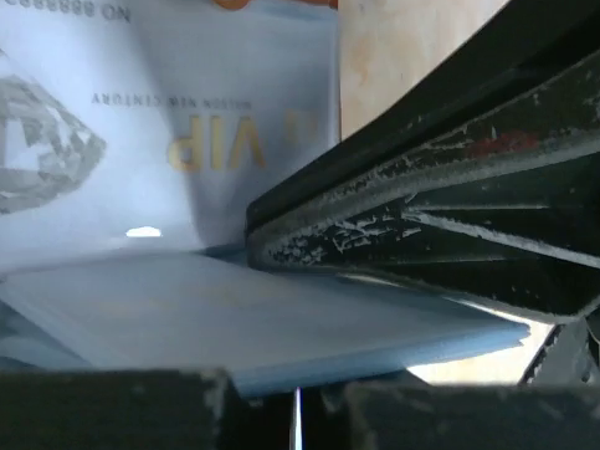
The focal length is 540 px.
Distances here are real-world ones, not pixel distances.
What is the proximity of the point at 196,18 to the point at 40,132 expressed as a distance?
0.042m

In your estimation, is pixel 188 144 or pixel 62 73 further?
pixel 188 144

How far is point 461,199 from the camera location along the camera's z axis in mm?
111

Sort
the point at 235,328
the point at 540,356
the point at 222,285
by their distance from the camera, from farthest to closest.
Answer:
the point at 540,356, the point at 222,285, the point at 235,328

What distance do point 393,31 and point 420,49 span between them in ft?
0.057

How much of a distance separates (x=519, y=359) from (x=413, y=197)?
232 millimetres

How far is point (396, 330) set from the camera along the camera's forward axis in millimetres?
88

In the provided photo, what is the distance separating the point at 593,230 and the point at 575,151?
3.3 cm

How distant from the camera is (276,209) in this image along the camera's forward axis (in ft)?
0.395

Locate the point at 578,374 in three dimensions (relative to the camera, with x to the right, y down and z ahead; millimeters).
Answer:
(188, 101, 365)

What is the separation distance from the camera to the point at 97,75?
0.336 ft

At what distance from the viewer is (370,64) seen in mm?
172

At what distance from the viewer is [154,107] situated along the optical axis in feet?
0.367

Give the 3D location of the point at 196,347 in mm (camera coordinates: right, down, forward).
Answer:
(-14, 17, 74)

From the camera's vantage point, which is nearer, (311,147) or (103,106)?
(103,106)

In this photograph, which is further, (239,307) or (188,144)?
(188,144)

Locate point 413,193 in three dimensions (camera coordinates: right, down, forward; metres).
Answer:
(0.022, -0.006, 0.105)

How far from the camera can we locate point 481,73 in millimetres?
100

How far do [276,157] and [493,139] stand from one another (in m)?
0.058

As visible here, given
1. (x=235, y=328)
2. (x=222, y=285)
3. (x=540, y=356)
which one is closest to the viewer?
(x=235, y=328)

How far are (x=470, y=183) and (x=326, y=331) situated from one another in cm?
4.6

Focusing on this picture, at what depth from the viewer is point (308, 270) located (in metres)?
0.125

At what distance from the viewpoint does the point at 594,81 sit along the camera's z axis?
0.085 m
